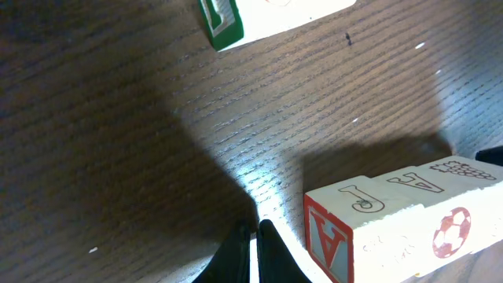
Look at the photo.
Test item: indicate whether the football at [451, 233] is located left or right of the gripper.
Right

